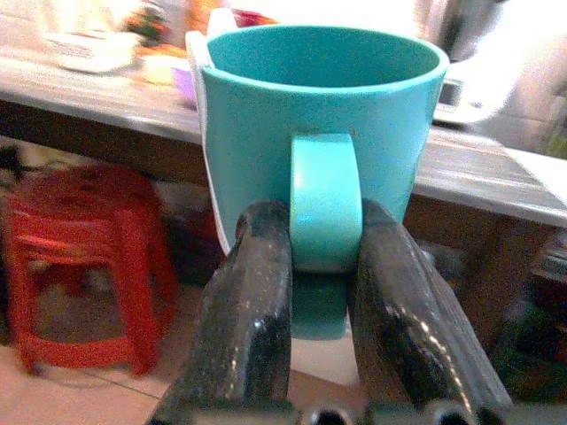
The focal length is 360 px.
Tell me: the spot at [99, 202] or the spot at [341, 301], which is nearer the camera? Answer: the spot at [341, 301]
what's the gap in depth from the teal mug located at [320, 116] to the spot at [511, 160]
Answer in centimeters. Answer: approximately 55.9 cm
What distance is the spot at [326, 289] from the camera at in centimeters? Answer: approximately 8.3 cm
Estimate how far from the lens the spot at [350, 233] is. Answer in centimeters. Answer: approximately 7.3 cm
